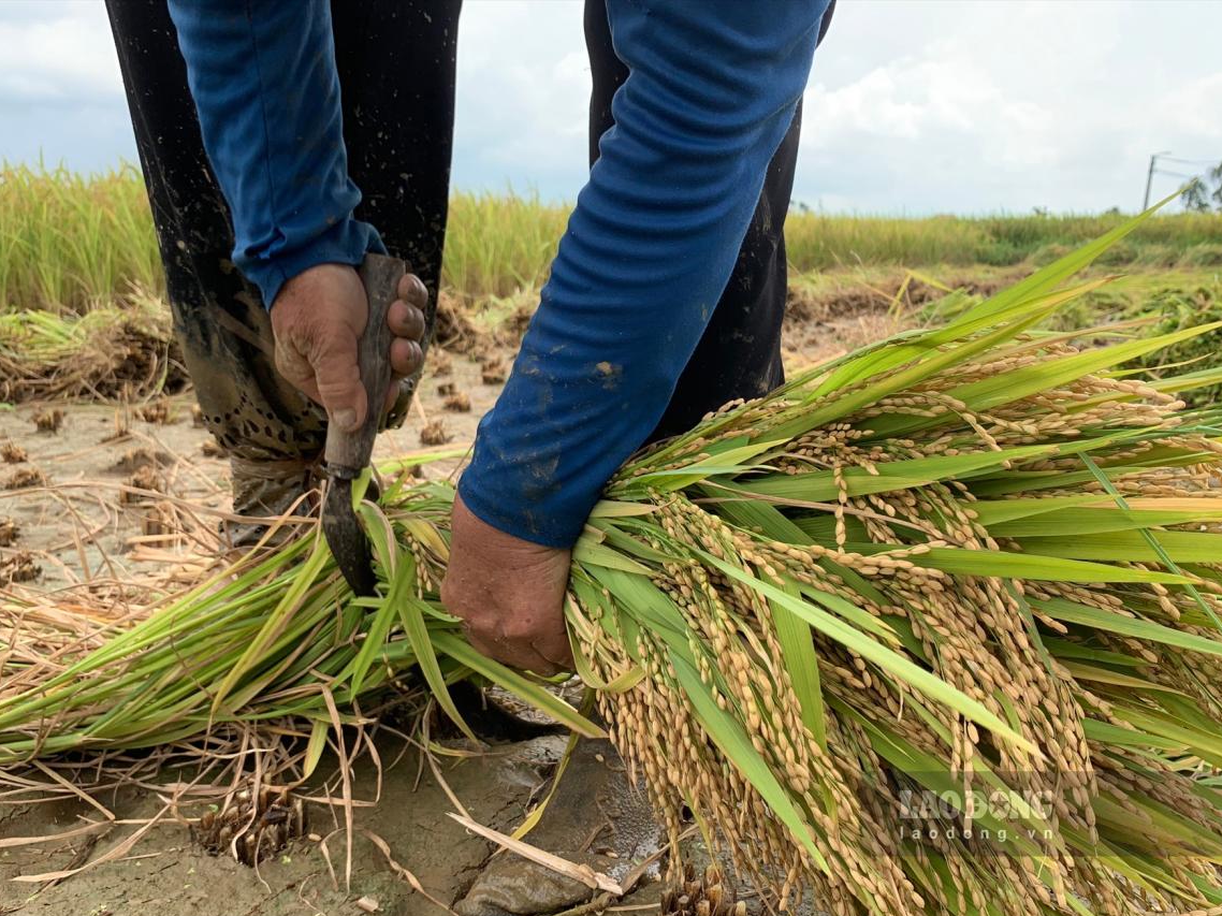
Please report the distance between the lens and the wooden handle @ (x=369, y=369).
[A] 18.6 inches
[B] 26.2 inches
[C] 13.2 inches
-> B
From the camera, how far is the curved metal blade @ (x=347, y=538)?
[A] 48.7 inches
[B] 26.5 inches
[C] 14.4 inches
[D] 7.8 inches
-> B
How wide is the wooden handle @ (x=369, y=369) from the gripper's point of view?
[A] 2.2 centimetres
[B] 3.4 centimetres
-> B
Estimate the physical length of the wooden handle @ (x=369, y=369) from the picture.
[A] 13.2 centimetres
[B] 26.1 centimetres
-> A
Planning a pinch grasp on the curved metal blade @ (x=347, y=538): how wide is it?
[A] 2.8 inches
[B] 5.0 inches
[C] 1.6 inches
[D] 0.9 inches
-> D
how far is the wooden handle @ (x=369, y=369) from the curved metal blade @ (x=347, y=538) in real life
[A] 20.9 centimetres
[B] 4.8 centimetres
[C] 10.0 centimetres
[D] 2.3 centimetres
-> C
